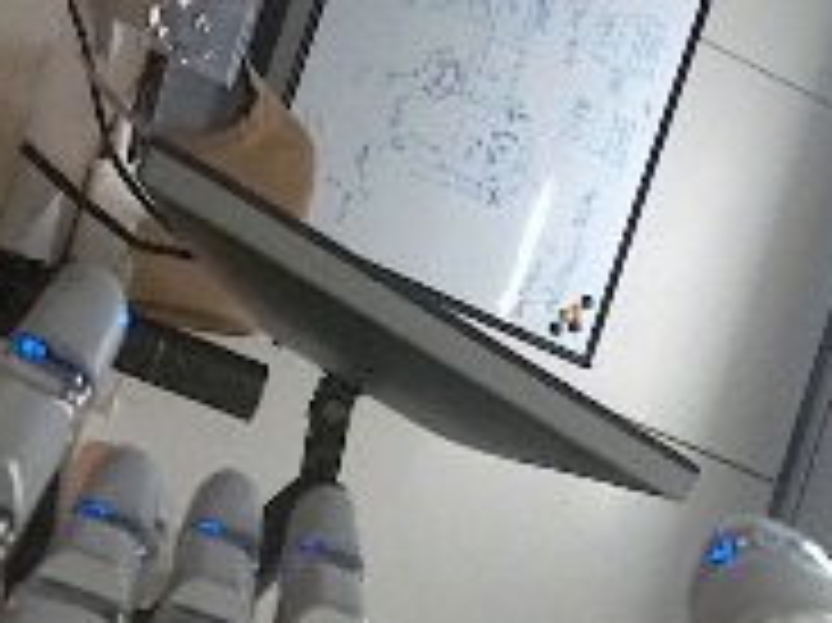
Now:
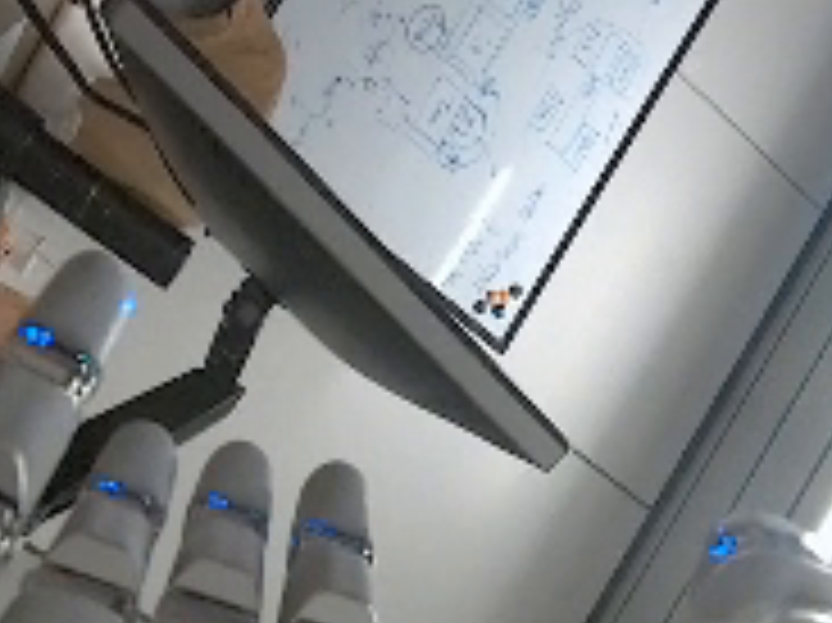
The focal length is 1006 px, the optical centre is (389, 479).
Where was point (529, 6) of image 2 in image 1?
[538, 21]
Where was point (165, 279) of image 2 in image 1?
[249, 409]
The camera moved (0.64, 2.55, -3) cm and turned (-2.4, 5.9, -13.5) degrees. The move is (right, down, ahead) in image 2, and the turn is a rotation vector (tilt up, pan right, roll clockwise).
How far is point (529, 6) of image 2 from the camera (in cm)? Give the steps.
In image 1: (538, 21)
Lens distortion: small, but non-square pixels can throw off triangulation
Depth by eye ≈ 210.0 cm
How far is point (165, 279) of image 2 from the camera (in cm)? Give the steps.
In image 1: (249, 409)
Lens distortion: small, but non-square pixels can throw off triangulation
Depth by eye ≈ 62.1 cm
